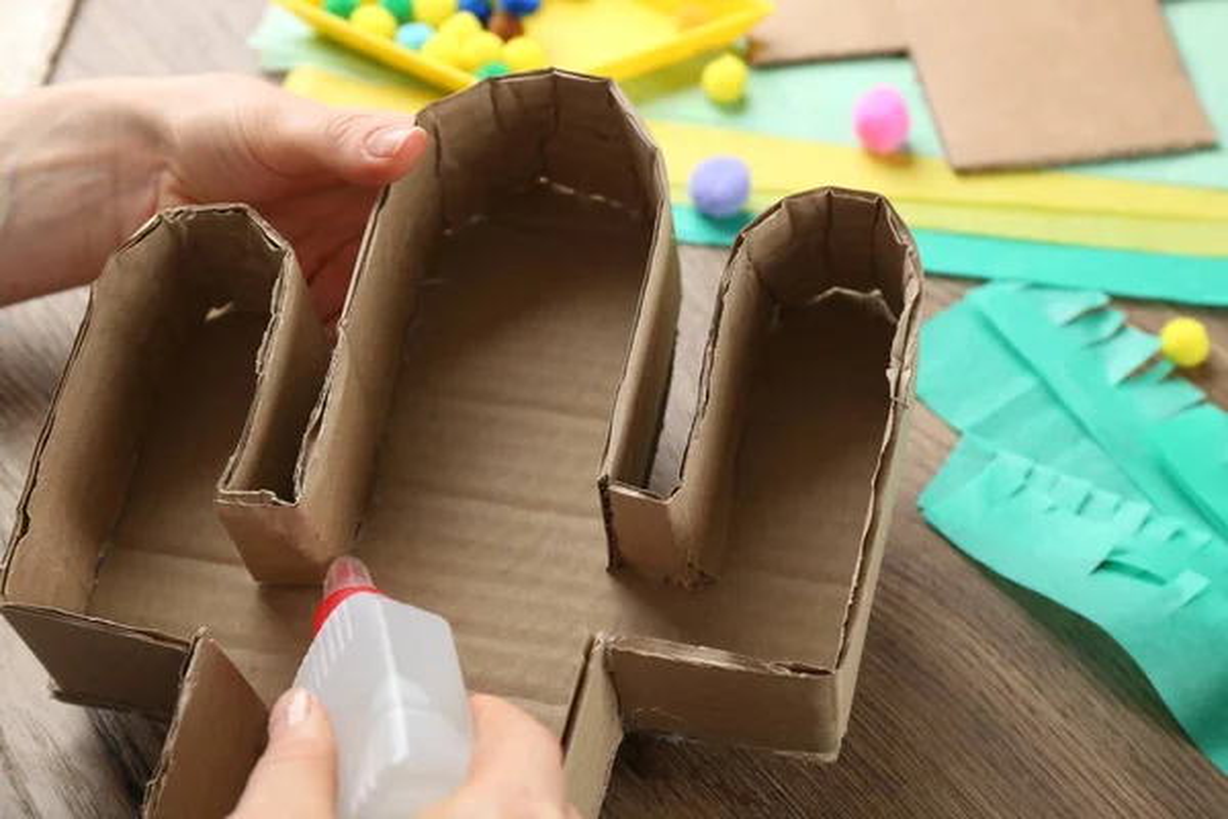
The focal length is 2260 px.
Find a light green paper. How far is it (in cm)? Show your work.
Position in the image: (1073, 394)
Edge pixels: (934, 320), (1224, 480)
Size in the image = √((1224 − 934)² + (480 − 320)²) = 331 px
Real size ≈ 11.1 cm
Distance from the camera = focal length × real size ÷ size in the image = 2260 × 11.1 ÷ 331 = 75.8 cm
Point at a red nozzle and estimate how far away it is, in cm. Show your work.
Position in the image: (340, 588)
Edge pixels: (312, 635), (361, 562)
Size in the image = √((361 − 312)² + (635 − 562)²) = 88 px
Real size ≈ 2.6 cm
Distance from the camera = focal length × real size ÷ size in the image = 2260 × 2.6 ÷ 88 = 66.8 cm
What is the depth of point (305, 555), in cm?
67.8
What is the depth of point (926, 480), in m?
0.741
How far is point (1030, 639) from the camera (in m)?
0.708
